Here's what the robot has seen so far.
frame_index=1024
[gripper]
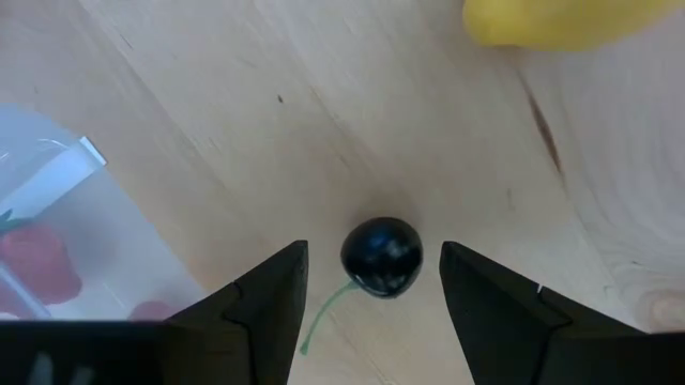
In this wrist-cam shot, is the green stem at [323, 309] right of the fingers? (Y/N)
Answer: N
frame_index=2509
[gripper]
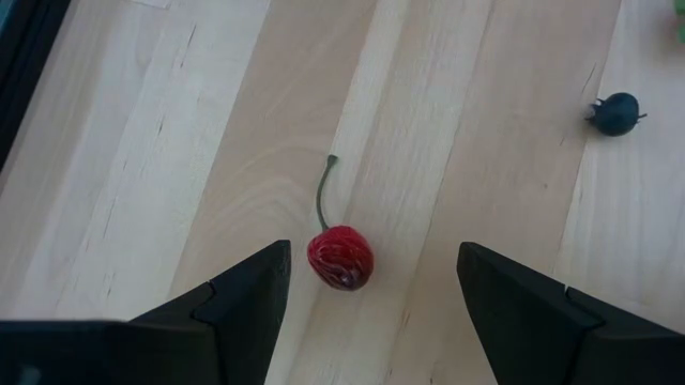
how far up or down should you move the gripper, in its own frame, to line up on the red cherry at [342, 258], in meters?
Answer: down: 0.005 m
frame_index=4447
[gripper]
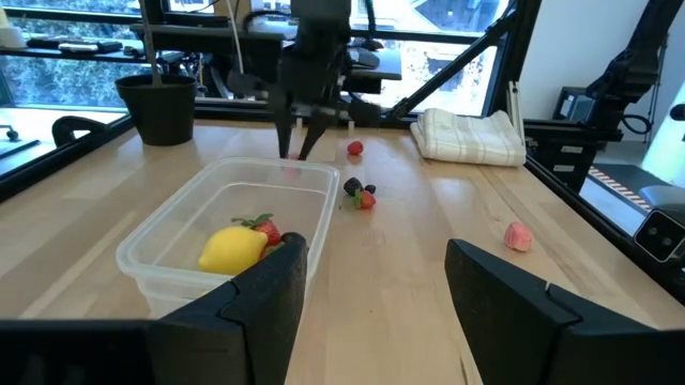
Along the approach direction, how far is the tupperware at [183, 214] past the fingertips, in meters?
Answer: 0.158 m
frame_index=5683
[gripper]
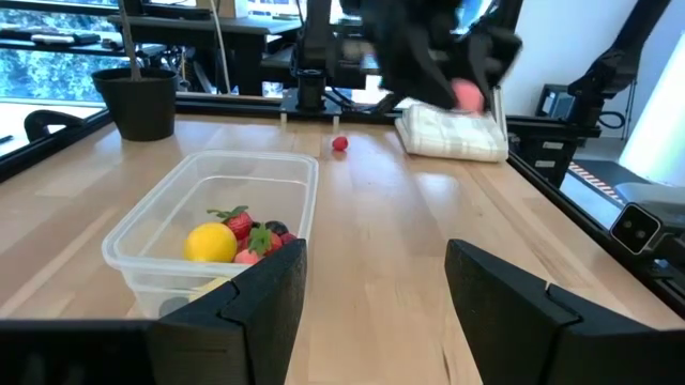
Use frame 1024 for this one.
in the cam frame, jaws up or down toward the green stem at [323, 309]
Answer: down
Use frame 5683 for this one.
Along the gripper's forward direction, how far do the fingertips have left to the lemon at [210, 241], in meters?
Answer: 0.152 m
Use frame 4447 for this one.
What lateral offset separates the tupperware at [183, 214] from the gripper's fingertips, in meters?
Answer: left: 0.141 m
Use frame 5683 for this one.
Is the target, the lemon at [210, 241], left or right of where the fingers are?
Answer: left
